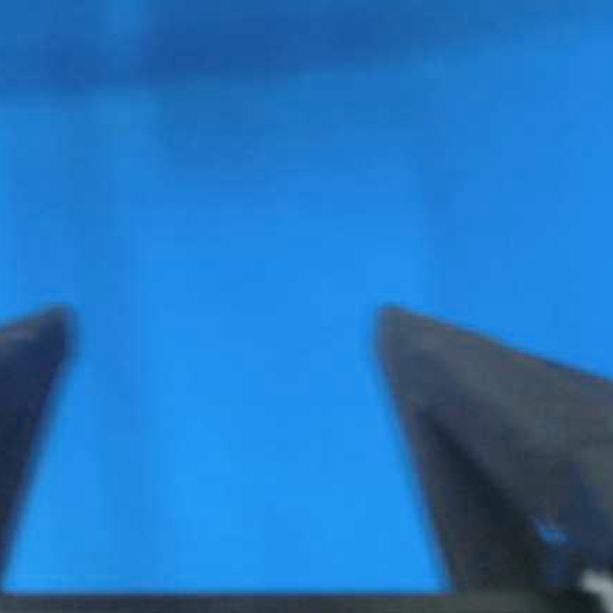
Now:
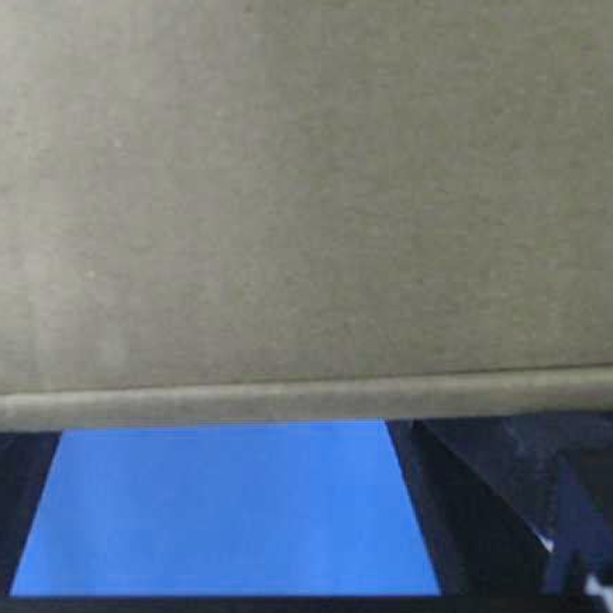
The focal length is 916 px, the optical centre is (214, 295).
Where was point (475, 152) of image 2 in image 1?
out of view
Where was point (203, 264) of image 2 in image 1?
out of view
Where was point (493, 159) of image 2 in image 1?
out of view
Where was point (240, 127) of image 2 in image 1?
out of view
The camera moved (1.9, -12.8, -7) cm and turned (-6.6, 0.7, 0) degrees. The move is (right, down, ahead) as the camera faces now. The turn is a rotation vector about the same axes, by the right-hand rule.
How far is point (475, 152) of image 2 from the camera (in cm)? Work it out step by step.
In image 1: out of view, so can't triangulate
Depth by eye ≈ 8.7 cm
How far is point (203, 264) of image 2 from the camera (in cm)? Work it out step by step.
In image 1: out of view, so can't triangulate
Depth by eye ≈ 9.4 cm
